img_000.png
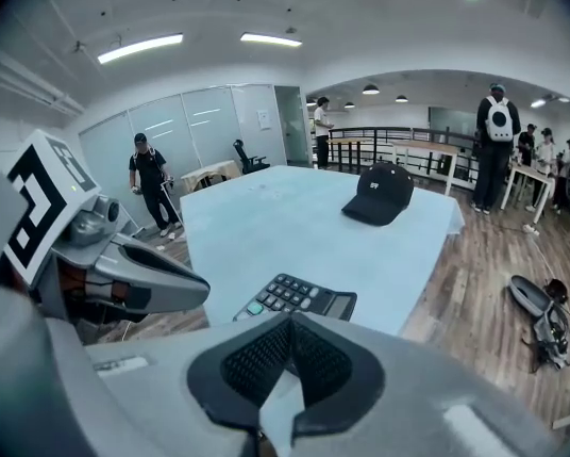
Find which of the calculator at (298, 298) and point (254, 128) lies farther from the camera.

point (254, 128)

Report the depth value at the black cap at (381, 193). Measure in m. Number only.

0.374

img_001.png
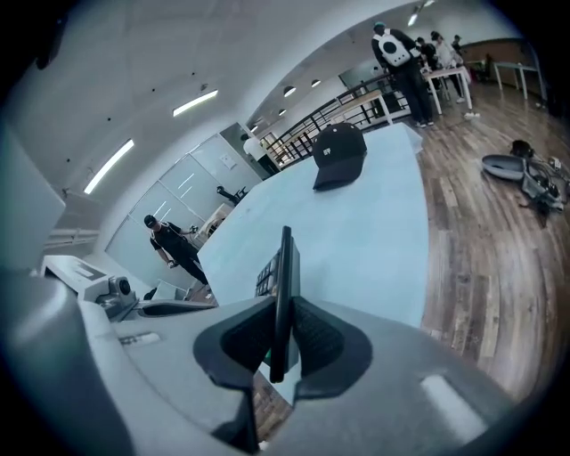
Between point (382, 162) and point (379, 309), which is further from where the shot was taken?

point (382, 162)

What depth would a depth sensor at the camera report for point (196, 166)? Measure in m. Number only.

2.858

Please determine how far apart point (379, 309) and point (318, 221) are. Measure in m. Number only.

0.200

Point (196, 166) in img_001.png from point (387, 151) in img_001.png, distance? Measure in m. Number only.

3.883

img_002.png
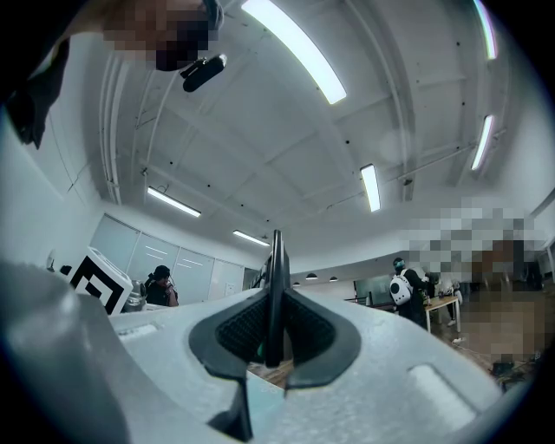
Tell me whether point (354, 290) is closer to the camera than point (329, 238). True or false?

False.

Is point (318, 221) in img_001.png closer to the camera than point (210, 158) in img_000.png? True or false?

True.

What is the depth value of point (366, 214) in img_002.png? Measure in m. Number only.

3.325

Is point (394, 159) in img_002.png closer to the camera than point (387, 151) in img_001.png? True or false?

False.

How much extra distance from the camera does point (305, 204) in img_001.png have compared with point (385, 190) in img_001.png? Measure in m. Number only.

0.155

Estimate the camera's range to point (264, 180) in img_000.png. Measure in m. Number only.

0.894

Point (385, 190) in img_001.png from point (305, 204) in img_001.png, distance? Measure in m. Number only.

0.206

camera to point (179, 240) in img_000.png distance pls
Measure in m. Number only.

2.081

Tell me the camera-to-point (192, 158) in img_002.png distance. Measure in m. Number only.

2.268

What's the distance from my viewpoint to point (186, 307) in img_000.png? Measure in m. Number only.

0.127

